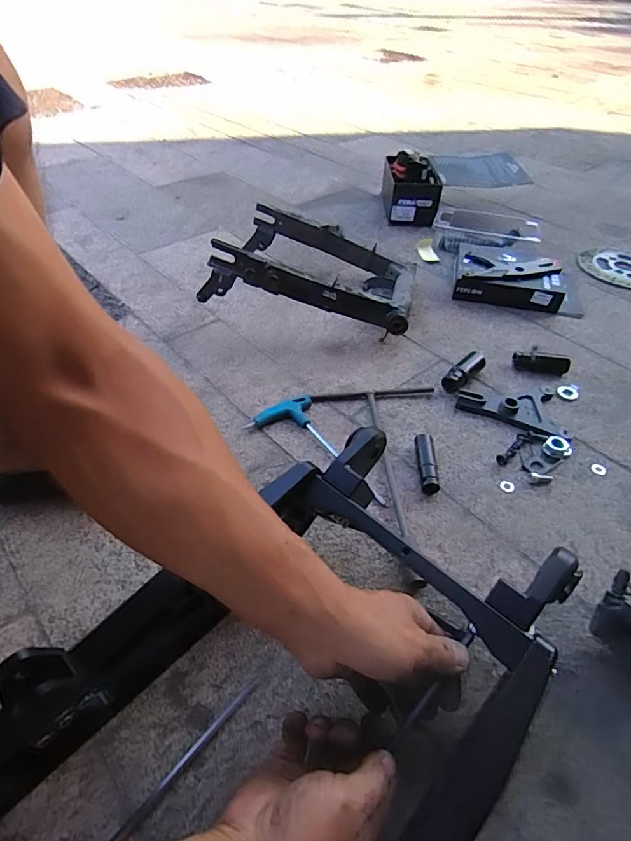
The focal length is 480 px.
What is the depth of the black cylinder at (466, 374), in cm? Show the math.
Edges: (443, 390), (482, 353)
True size ≈ 7.5 cm
Size in pixels = √((482 − 443)² + (390 − 353)²) = 54 px
Distance from the camera = focal length × true size ÷ size in pixels = 480 × 7.5 ÷ 54 = 66.7 cm
